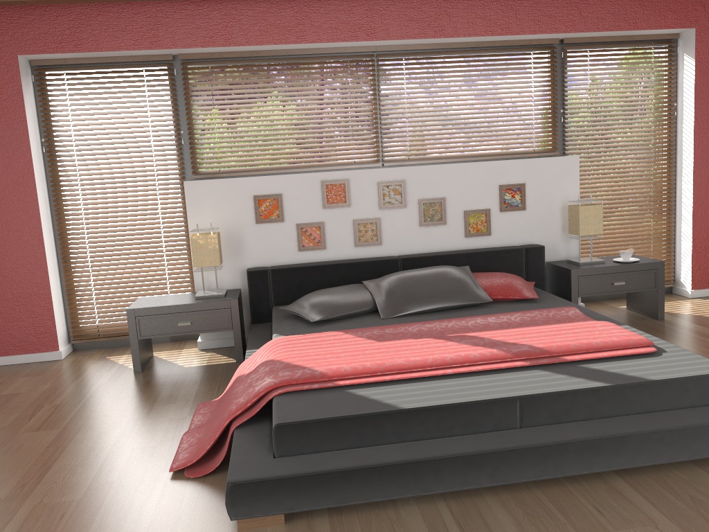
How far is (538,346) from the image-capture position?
275 cm

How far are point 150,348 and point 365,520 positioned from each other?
103 inches

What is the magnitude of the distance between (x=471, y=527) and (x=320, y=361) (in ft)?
3.24

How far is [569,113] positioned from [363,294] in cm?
234

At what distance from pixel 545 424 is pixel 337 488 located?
0.84 m

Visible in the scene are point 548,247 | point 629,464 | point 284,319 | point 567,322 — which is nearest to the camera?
point 629,464

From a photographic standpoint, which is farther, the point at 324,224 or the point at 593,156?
the point at 593,156

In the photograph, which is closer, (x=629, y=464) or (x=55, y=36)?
(x=629, y=464)

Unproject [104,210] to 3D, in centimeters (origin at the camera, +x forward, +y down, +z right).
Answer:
(453, -41, -185)

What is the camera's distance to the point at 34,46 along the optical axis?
410cm

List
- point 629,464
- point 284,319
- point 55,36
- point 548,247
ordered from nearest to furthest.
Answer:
point 629,464 → point 284,319 → point 55,36 → point 548,247

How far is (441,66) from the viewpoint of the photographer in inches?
184

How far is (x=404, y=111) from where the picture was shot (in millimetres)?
4667

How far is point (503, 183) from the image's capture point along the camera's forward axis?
14.9 ft

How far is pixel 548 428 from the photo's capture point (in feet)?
7.54

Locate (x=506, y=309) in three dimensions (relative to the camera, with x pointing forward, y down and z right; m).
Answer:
(3.68, 0.26, 0.91)

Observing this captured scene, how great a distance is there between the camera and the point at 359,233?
4.46 m

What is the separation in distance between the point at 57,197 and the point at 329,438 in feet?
10.5

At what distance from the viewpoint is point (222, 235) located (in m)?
4.34

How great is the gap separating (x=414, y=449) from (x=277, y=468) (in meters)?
0.49

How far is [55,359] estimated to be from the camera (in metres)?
4.38

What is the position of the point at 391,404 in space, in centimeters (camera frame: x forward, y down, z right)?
(231, 52, 14)

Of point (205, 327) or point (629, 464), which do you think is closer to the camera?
point (629, 464)
